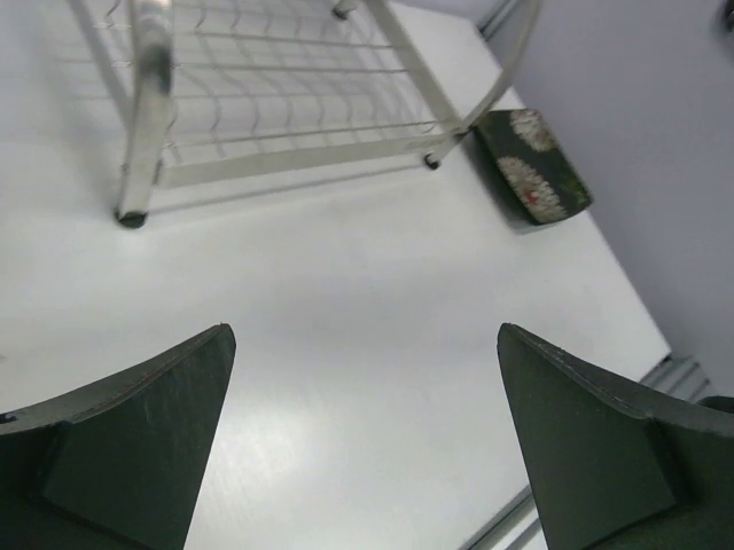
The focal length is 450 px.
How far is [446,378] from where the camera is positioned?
461 millimetres

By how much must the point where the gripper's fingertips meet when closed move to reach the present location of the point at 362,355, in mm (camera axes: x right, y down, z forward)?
(-5, 52, 273)

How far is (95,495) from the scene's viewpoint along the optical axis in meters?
0.074

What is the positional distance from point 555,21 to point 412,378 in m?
0.741

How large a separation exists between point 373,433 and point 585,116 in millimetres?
708

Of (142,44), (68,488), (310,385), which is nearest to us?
(68,488)

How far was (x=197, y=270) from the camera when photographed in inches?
14.73

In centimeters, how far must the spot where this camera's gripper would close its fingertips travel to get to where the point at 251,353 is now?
24.3

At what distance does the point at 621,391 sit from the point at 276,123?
1.521 feet

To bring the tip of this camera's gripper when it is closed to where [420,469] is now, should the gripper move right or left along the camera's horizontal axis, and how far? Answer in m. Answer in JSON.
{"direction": "right", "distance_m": 0.047}

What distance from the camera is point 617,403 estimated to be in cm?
8.1

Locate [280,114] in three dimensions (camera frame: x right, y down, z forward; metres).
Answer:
(-0.098, -0.184, 0.491)

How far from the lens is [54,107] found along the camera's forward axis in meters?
0.367

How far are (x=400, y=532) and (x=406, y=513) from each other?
0.049 feet

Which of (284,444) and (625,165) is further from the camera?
(625,165)

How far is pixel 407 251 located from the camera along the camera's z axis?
507 millimetres

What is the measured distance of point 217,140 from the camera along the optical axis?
0.434m

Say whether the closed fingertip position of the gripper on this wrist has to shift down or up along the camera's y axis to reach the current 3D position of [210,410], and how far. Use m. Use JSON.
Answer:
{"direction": "down", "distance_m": 0.019}

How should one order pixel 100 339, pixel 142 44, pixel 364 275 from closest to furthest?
pixel 142 44, pixel 100 339, pixel 364 275

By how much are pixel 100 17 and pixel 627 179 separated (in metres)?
0.787

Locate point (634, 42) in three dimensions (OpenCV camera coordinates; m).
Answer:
(0.431, -0.390, 0.724)

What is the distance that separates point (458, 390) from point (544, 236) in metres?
0.321

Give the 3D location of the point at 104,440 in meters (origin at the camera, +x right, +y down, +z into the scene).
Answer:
(-0.046, 0.027, 0.077)

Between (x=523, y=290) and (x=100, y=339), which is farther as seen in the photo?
(x=523, y=290)

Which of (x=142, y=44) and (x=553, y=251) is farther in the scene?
(x=553, y=251)

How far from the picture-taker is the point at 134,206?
0.347 meters

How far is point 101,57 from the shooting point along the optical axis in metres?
0.399
